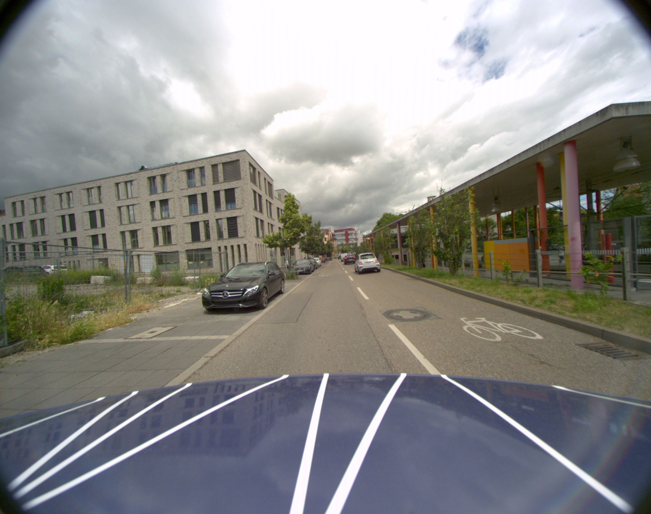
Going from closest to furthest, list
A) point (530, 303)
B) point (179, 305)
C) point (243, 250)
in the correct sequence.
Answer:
1. point (530, 303)
2. point (179, 305)
3. point (243, 250)

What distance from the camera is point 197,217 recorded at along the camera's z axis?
92.7 feet

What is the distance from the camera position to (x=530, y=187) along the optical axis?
14.0 metres

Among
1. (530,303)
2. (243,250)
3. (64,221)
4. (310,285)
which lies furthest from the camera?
(64,221)

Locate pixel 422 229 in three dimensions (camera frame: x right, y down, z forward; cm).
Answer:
(567, -177, 1360)

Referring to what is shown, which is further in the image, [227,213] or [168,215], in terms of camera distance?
[168,215]

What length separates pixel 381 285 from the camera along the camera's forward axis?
11331 millimetres

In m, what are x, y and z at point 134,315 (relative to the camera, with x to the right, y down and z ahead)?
(-5.91, 1.71, 7.02)

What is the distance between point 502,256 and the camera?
464 inches

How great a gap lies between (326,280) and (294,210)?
5.31 m

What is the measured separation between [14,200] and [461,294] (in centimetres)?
6107

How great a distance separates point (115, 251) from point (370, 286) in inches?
1460

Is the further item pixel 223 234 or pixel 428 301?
pixel 223 234

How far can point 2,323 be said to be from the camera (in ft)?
13.0

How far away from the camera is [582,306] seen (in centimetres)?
492

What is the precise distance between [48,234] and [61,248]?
11.5 ft

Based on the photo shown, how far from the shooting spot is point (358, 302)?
8.03 m

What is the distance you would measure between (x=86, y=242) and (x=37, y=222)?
10928mm

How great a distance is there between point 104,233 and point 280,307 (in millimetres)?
38128

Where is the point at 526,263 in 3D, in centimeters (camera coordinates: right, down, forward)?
(899, 16, 1028)

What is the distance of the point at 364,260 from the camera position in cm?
1605

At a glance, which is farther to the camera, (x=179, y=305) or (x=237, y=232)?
(x=237, y=232)

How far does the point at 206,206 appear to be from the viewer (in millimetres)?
28262
